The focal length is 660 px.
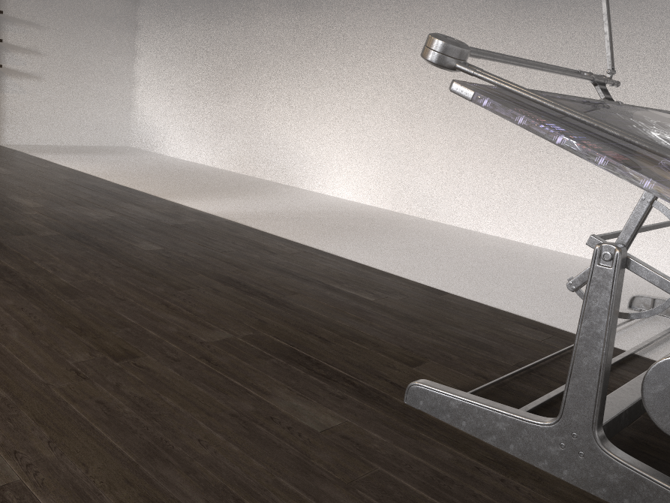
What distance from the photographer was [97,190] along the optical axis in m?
4.78

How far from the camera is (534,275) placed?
364 cm

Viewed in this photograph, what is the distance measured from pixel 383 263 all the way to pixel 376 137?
6.55 ft

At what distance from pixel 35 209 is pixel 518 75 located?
10.5ft

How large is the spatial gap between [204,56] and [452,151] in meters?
3.21

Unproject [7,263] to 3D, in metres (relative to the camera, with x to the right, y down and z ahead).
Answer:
(-1.42, 0.05, 2.85)

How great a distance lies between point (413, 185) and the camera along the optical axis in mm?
5103

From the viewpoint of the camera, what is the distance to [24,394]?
1.75m

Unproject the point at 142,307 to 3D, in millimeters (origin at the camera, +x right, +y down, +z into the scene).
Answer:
(-723, 209, 2491)

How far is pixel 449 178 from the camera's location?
4.88m

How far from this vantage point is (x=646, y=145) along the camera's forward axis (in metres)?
1.49

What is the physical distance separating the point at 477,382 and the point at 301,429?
680 mm

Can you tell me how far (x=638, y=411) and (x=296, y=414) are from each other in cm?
91

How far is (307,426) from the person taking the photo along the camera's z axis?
1.75 m

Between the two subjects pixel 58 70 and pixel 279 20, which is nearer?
pixel 279 20

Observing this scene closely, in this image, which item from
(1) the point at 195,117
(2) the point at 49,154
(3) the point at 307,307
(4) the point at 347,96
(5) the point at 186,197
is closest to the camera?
(3) the point at 307,307

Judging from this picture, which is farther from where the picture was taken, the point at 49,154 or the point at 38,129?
the point at 38,129

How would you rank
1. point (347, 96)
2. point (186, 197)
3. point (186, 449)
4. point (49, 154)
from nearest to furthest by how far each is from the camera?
point (186, 449)
point (186, 197)
point (347, 96)
point (49, 154)

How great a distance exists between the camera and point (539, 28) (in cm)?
428

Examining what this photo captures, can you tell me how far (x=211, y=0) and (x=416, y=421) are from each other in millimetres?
5823

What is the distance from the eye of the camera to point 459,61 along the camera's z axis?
65.1 inches

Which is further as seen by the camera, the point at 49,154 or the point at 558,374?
the point at 49,154

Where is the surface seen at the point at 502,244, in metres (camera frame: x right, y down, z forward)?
(1.10, -0.05, 4.40)
